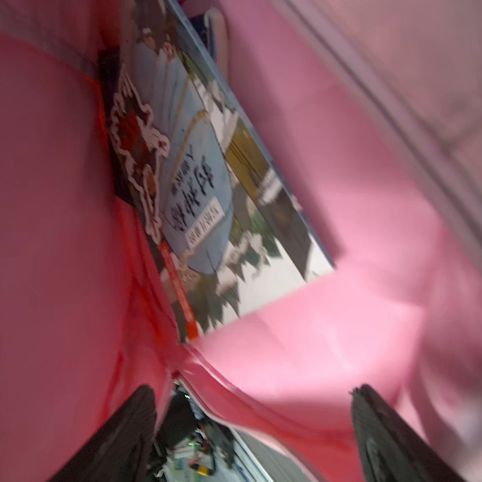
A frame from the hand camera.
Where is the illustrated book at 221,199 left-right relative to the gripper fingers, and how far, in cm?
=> 3.1 cm to the left.
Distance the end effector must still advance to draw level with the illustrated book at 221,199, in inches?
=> About 3.9 in.
